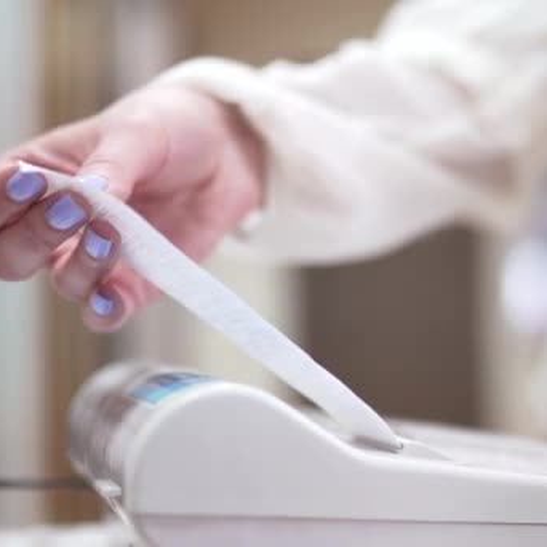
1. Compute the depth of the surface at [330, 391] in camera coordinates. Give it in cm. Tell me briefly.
The distance between the lens and the surface at [330, 391] is 49.8 cm.
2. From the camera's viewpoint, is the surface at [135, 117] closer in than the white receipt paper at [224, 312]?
no
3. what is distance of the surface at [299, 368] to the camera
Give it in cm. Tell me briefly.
Relative to the camera, the surface at [299, 368] sits at a depth of 49.4 cm.
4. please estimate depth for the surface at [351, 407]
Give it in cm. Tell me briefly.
Measured from the camera, the surface at [351, 407] is 49.9 cm away.
